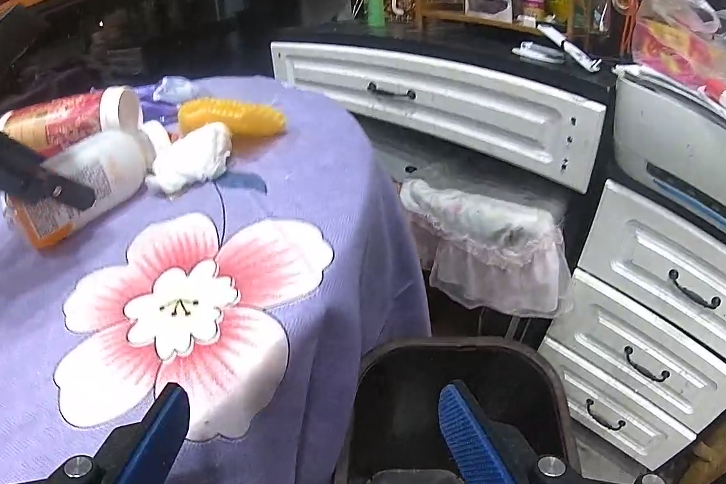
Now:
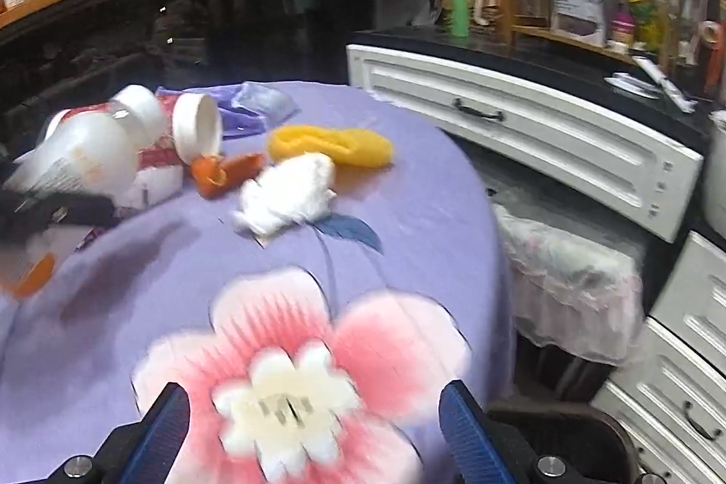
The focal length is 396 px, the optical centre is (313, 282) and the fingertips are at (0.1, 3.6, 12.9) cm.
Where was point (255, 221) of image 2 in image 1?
[166, 182]
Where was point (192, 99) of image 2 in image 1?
[114, 93]
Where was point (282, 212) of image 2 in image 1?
[187, 173]
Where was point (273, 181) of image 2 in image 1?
[180, 149]
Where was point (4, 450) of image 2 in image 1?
out of view
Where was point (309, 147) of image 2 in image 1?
[207, 117]
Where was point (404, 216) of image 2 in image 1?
[292, 168]
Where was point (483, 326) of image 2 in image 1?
[349, 236]
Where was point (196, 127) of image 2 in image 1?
[119, 117]
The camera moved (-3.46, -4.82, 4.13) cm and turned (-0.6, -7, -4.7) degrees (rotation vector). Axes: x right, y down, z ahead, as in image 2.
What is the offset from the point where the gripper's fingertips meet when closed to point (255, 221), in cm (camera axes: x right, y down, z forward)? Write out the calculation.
In image 1: (166, 182)
Lens distortion: too large to triangulate
Depth ≈ 25.4 cm
Right of the camera = (x - centre x) * depth / focal length = (255 - 313) * 25.4 / 396 = -3.7 cm
Down from the camera = (y - centre y) * depth / focal length = (221 - 282) * 25.4 / 396 = -3.9 cm
Offset = (right, down, depth) - fingertips = (-3.7, -3.9, 25.4) - (0.1, 3.6, 12.9) = (-3.8, -7.5, 12.5) cm
Would the fingertips close on that exact spot? no
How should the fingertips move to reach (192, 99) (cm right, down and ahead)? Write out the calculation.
In image 1: (114, 93)
Lens distortion: too large to triangulate
Depth ≈ 29.0 cm
Right of the camera ≈ -10.0 cm
Down from the camera ≈ -15.0 cm
Offset = (right, down, depth) - fingertips = (-10.0, -15.0, 29.0) - (0.1, 3.6, 12.9) = (-10.1, -18.6, 16.1) cm
Would the fingertips close on that exact spot? no
